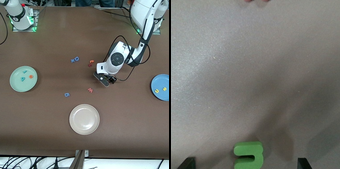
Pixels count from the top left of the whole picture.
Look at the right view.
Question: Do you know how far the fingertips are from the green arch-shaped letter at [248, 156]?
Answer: 0.019 meters

